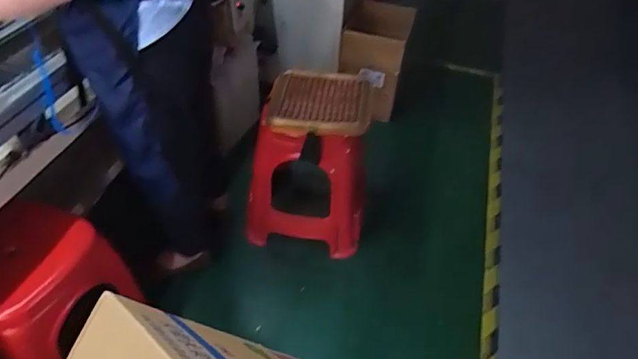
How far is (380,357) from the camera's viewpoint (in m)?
1.512

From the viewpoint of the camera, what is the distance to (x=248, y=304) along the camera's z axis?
1663mm

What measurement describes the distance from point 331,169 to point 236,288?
542 mm

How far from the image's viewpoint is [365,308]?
161.3cm

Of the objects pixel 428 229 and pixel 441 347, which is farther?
pixel 428 229

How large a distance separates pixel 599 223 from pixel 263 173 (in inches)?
57.87

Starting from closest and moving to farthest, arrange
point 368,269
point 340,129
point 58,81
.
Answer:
point 58,81, point 340,129, point 368,269

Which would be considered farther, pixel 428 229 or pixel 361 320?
pixel 428 229

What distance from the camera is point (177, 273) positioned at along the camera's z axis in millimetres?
1668

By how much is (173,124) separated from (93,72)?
64.7 cm

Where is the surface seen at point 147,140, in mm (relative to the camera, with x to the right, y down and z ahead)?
(-377, -86, 1078)

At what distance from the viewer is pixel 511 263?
180.1 centimetres

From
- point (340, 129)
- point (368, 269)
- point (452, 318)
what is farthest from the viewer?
point (368, 269)

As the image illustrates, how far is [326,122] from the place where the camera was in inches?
53.73

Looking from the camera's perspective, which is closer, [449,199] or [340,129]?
[340,129]

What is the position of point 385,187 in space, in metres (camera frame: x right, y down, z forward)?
(0.288, 0.033, 2.143)

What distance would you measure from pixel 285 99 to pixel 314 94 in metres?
0.093

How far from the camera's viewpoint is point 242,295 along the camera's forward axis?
1.680 m

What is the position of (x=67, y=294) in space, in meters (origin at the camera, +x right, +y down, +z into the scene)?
(-0.525, 0.241, 1.031)

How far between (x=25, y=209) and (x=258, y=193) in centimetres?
69.7

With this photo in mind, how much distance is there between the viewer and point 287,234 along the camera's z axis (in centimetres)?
165.4

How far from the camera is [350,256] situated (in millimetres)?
1694

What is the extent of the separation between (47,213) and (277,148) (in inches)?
24.73
